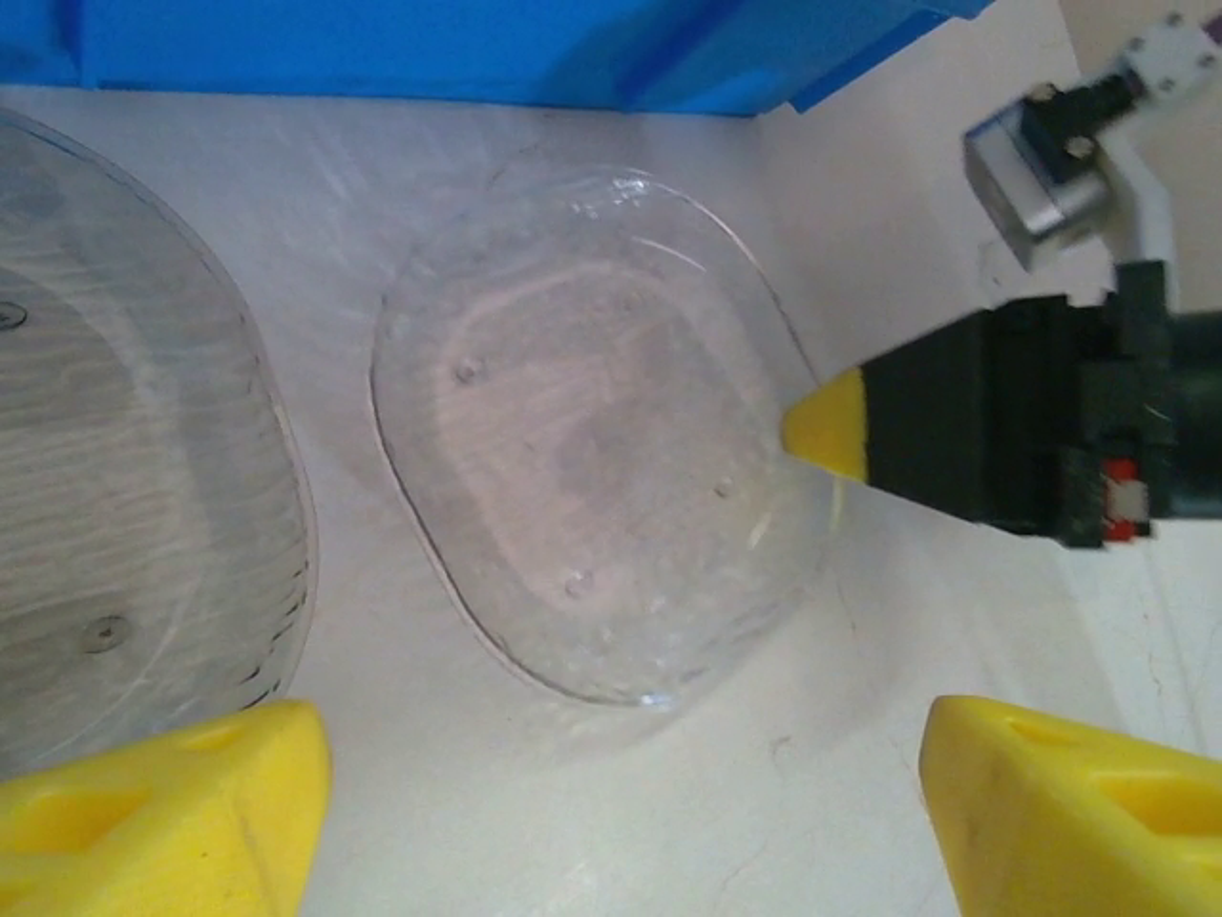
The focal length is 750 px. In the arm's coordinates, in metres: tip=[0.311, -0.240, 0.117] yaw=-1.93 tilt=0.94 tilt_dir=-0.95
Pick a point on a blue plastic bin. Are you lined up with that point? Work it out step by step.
Blue plastic bin: at (631, 56)
Going straight down, the gripper lands at: (360, 714)
Error right in the picture ≈ 0.051 m
Error up in the picture ≈ 0.185 m
Picture right, in the arm's axes = (cos(yaw), sin(yaw)) = (cos(-1.93), sin(-1.93)) = (-0.352, -0.936)
Picture up, in the arm's axes = (-sin(yaw), cos(yaw)) = (0.936, -0.352)
Move = error right × picture right + error up × picture up = 0.051 × (-0.352, -0.936) + 0.185 × (0.936, -0.352) = (0.155, -0.113) m
Target = tip + move = (0.311, -0.240) + (0.155, -0.113) = (0.466, -0.353) m
Length of the move = √(0.155² + (-0.113)²) = 0.192 m
Lined up (within 0.02 m)? 0.192 ≥ 0.02, so no
